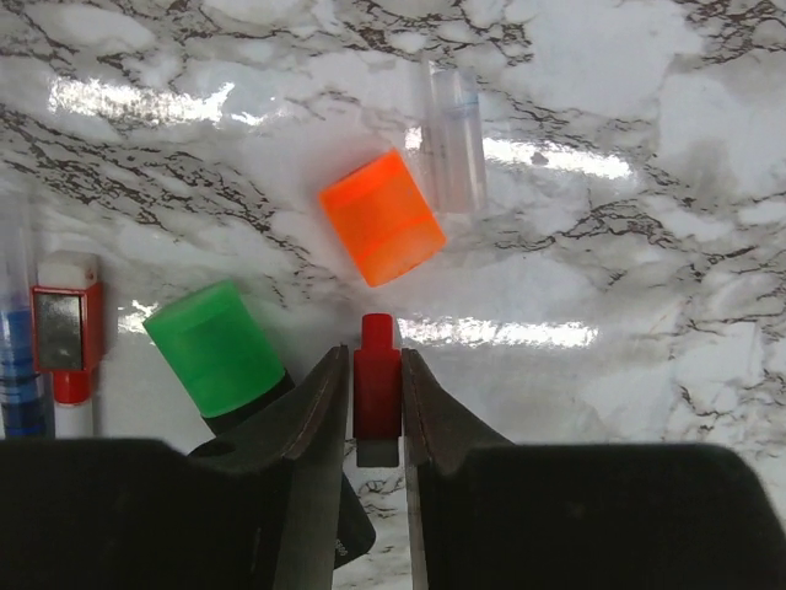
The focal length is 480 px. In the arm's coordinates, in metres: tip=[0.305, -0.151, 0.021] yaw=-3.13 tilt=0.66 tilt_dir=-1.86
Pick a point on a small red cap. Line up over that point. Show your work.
Small red cap: at (377, 387)
Going straight down, the gripper lands at: (375, 361)
Offset right in the picture ≈ -0.002 m
Offset up in the picture ≈ -0.004 m
Picture right, in the arm's axes = (cos(yaw), sin(yaw)) = (cos(-3.13), sin(-3.13)) = (-1.000, -0.012)
Picture up, in the arm's axes = (-sin(yaw), cos(yaw)) = (0.012, -1.000)
Move = offset right * picture right + offset up * picture up = -0.002 * (-1.000, -0.012) + (-0.004) * (0.012, -1.000) = (0.002, 0.004) m
New position = tip + move = (0.305, -0.151) + (0.002, 0.004) = (0.307, -0.147) m
Length of the move = sqrt(0.002^2 + 0.004^2) = 0.004 m
Lined up before moving (within 0.02 m)? 0.004 < 0.02, so yes
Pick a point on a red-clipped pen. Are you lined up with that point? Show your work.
Red-clipped pen: at (65, 326)
Going straight down, the gripper lands at: (375, 361)
Offset right in the picture ≈ -0.083 m
Offset up in the picture ≈ 0.018 m
Picture right, in the arm's axes = (cos(yaw), sin(yaw)) = (cos(-3.13), sin(-3.13)) = (-1.000, -0.012)
Picture up, in the arm's axes = (-sin(yaw), cos(yaw)) = (0.012, -1.000)
Move = offset right * picture right + offset up * picture up = -0.083 * (-1.000, -0.012) + 0.018 * (0.012, -1.000) = (0.083, -0.017) m
New position = tip + move = (0.305, -0.151) + (0.083, -0.017) = (0.388, -0.168) m
Length of the move = sqrt(0.083^2 + (-0.017)^2) = 0.085 m
Lined up (within 0.02 m)? 0.085 >= 0.02, so no
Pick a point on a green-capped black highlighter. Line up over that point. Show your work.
Green-capped black highlighter: at (216, 348)
Going straight down, the gripper lands at: (375, 361)
Offset right in the picture ≈ -0.046 m
Offset up in the picture ≈ 0.010 m
Picture right, in the arm's axes = (cos(yaw), sin(yaw)) = (cos(-3.13), sin(-3.13)) = (-1.000, -0.012)
Picture up, in the arm's axes = (-sin(yaw), cos(yaw)) = (0.012, -1.000)
Move = offset right * picture right + offset up * picture up = -0.046 * (-1.000, -0.012) + 0.010 * (0.012, -1.000) = (0.046, -0.009) m
New position = tip + move = (0.305, -0.151) + (0.046, -0.009) = (0.351, -0.160) m
Length of the move = sqrt(0.046^2 + (-0.009)^2) = 0.047 m
Lined up before moving (within 0.02 m)? 0.047 >= 0.02, so no
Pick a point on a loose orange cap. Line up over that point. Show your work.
Loose orange cap: at (382, 218)
Going straight down, the gripper lands at: (375, 361)
Offset right in the picture ≈ 0.002 m
Offset up in the picture ≈ 0.044 m
Picture right, in the arm's axes = (cos(yaw), sin(yaw)) = (cos(-3.13), sin(-3.13)) = (-1.000, -0.012)
Picture up, in the arm's axes = (-sin(yaw), cos(yaw)) = (0.012, -1.000)
Move = offset right * picture right + offset up * picture up = 0.002 * (-1.000, -0.012) + 0.044 * (0.012, -1.000) = (-0.001, -0.044) m
New position = tip + move = (0.305, -0.151) + (-0.001, -0.044) = (0.304, -0.195) m
Length of the move = sqrt((-0.001)^2 + (-0.044)^2) = 0.044 m
Lined up before moving (within 0.02 m)? 0.044 >= 0.02, so no
